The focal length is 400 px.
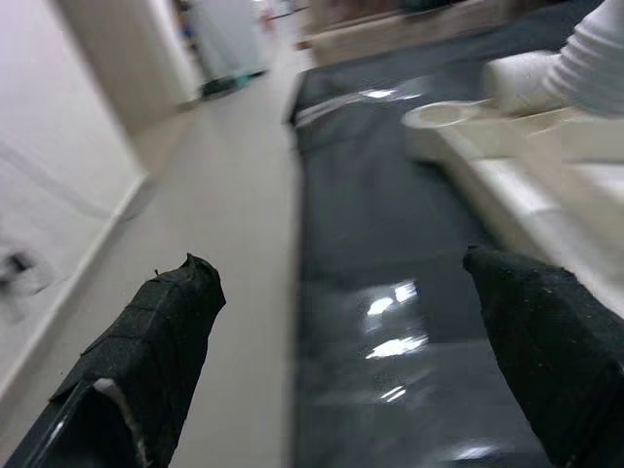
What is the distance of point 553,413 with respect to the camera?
0.07m

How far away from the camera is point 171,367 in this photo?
0.07 meters

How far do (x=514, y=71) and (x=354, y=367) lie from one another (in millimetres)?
257

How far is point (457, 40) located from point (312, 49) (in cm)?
38.3

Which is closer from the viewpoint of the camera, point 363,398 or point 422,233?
point 363,398

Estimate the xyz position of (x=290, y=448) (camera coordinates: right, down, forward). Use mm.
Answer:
(-12, 100, 182)

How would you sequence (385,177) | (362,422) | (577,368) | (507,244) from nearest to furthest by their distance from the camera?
(577,368) → (362,422) → (507,244) → (385,177)

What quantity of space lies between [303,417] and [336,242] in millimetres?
131

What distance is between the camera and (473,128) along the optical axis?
0.31 m

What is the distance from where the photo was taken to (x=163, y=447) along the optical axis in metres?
0.07

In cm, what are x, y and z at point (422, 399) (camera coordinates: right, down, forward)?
(4.8, 7.6, 17.9)

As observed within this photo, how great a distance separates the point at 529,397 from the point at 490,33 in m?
0.83

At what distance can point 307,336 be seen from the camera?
0.23m

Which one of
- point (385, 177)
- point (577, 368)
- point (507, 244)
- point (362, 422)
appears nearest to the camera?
point (577, 368)

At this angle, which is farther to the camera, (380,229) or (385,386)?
(380,229)

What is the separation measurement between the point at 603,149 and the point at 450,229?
11.5 cm

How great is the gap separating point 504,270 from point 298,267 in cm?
20.3

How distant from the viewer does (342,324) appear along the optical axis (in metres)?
0.23

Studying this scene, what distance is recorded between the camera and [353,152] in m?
0.40

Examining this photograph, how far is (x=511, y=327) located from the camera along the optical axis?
83 mm

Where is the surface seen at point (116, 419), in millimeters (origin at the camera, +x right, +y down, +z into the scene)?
(-31, 29, 61)

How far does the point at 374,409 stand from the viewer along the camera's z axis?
0.588ft

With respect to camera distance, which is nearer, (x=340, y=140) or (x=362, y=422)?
(x=362, y=422)
